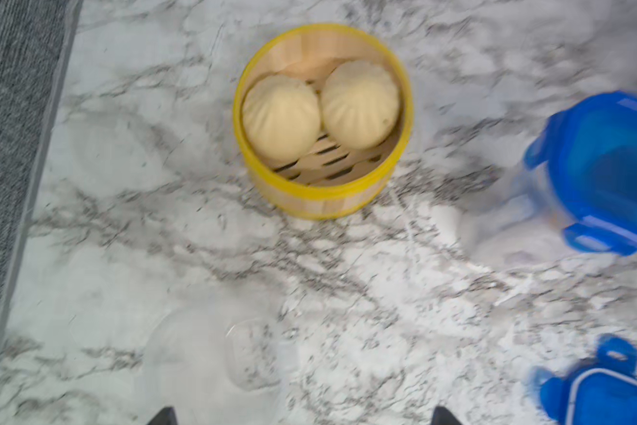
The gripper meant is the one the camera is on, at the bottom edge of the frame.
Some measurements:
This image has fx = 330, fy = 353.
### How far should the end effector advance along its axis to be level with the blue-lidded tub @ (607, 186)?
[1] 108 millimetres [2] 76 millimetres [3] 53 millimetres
1

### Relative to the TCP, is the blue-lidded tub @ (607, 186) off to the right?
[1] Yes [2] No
1

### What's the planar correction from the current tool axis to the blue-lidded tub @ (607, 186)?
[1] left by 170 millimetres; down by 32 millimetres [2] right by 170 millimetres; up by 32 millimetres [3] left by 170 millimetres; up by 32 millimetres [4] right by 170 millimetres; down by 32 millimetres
2

